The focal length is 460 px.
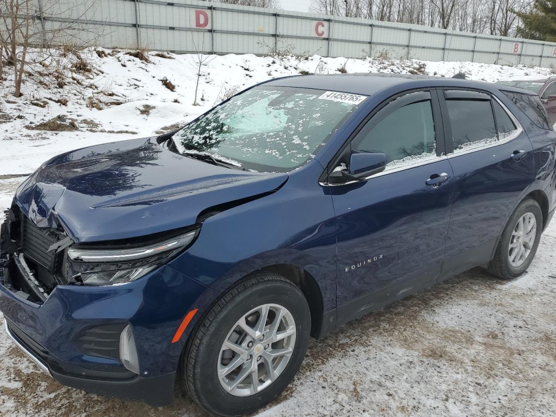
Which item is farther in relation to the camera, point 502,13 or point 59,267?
point 502,13

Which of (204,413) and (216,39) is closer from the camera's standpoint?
(204,413)

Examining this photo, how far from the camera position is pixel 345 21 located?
1013 inches

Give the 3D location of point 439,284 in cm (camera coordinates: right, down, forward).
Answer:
(147, 69, 421)

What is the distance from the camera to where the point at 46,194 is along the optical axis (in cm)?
246

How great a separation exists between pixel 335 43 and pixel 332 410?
997 inches

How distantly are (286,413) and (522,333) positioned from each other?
6.45ft

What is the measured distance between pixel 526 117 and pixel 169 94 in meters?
13.9

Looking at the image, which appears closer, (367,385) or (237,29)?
(367,385)

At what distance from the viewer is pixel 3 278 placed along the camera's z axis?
253 centimetres

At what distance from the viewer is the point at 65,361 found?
2087 mm

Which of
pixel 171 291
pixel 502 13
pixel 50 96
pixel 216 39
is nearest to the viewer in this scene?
pixel 171 291

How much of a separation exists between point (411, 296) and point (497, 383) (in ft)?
3.91

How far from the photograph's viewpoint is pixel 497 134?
12.5 feet

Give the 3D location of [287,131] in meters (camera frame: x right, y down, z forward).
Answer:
(0.06, -0.50, 3.00)

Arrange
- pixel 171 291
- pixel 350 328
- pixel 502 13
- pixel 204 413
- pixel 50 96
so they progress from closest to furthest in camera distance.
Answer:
pixel 171 291
pixel 204 413
pixel 350 328
pixel 50 96
pixel 502 13

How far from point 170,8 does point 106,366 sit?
67.6 feet

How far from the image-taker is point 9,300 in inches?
94.2

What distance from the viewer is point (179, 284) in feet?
6.76

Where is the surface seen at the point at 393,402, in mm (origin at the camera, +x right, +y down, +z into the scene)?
(648, 1092, 2599)

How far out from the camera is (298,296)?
2481 mm

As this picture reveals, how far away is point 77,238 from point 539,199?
399 centimetres

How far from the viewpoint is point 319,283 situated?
2.60 metres
